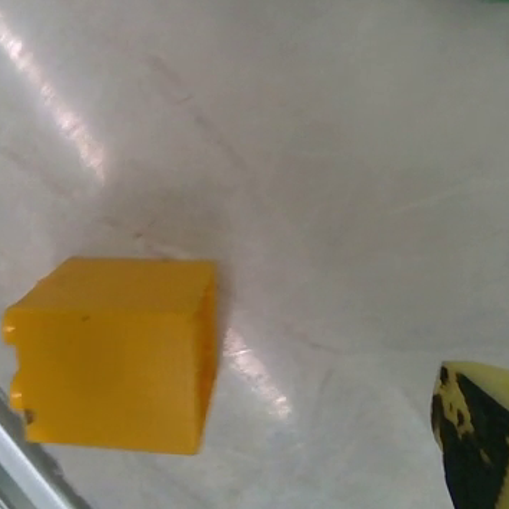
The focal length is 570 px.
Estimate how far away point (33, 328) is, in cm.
11.6
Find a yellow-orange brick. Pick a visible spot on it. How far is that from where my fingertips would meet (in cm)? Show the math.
Where the fingertips would meet: at (196, 393), depth ≈ 9.3 cm
Yellow-orange brick: at (112, 337), depth ≈ 11.3 cm
Ahead = object depth − fingertip depth = 11.3 − 9.3 = 2.0 cm
Right of the fingertips ≈ -1.6 cm
Down from the fingertips ≈ -0.4 cm
Total distance = √(ahead² + right² + down²) = √(2.0² + (-1.6)² + (-0.4)²) = 2.6 cm
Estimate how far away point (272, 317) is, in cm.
14.0
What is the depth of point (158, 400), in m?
0.114
